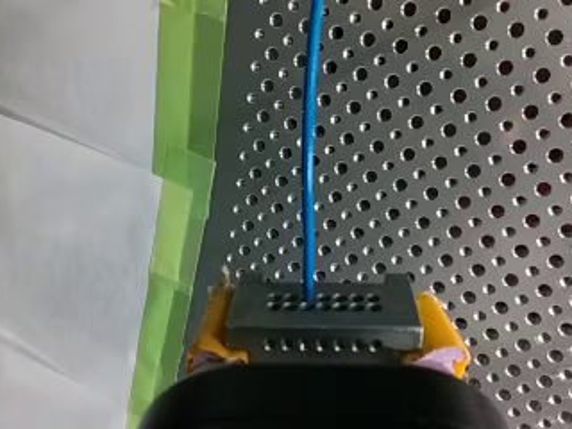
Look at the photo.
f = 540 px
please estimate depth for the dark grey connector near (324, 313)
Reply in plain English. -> 113 millimetres, roughly.
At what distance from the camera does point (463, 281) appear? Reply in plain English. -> 338 millimetres or so.
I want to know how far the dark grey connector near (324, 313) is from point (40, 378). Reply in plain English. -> The distance is about 528 millimetres.
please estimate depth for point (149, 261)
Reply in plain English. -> Around 440 millimetres.
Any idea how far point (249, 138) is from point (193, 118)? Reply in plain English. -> ~44 millimetres
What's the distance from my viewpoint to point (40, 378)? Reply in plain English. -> 553 millimetres or so.
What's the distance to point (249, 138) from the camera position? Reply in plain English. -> Roughly 370 millimetres from the viewpoint.
